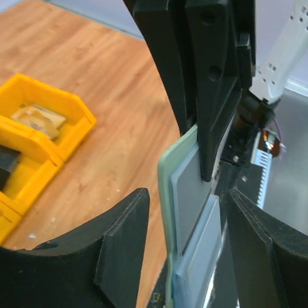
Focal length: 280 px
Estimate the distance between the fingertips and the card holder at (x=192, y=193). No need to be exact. 3 cm.
